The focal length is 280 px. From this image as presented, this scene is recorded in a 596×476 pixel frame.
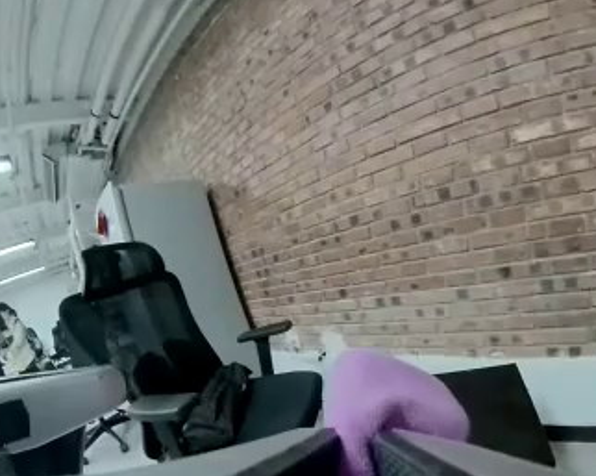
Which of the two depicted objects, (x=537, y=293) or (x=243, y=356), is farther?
(x=243, y=356)

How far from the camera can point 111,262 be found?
0.948 metres

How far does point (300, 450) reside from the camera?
0.082 meters

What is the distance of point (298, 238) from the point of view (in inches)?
52.40

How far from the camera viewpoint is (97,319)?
813 mm

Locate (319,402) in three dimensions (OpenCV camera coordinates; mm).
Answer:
(56, 555, 846)

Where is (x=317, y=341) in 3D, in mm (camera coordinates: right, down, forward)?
(90, 534, 1383)

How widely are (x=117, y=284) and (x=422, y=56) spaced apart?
1.284m

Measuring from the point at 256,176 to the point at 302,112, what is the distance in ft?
1.363

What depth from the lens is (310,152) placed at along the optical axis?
1.198 metres

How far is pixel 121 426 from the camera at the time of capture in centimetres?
183.0

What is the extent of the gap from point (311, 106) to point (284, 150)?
9.37 inches

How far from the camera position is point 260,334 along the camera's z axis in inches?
41.44

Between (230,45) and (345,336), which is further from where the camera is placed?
(230,45)

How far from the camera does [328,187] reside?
45.80 inches

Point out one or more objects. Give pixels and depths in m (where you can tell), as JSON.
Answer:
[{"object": "fridge", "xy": [504, 399], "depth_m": 0.427}, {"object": "cloth", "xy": [385, 417]}]

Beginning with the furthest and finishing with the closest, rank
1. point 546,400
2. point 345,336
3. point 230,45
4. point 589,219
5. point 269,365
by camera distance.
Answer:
point 230,45 → point 345,336 → point 269,365 → point 546,400 → point 589,219

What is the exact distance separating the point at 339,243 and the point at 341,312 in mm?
320
